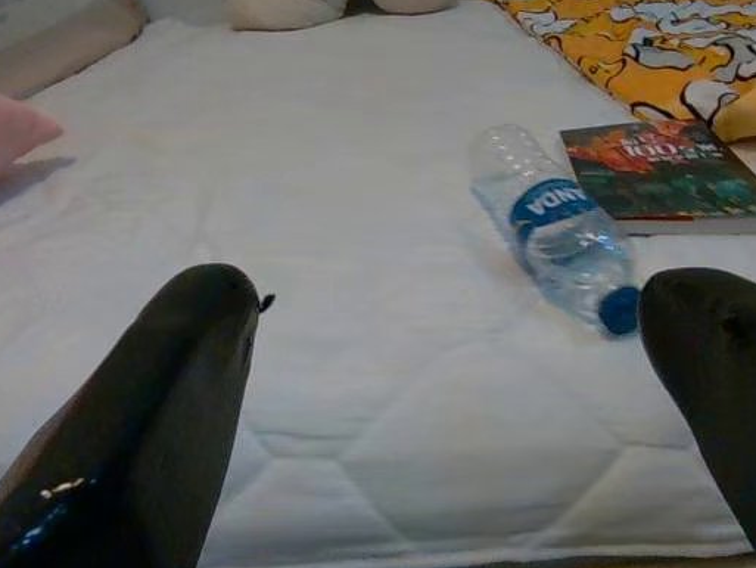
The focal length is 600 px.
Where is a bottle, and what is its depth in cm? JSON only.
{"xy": [556, 224], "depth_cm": 38.9}
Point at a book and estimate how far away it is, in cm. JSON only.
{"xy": [672, 176], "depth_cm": 49.0}
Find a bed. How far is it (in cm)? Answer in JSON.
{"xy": [350, 257], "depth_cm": 44.8}
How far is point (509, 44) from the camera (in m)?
0.950
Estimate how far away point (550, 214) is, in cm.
39.3
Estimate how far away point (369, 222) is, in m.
0.491
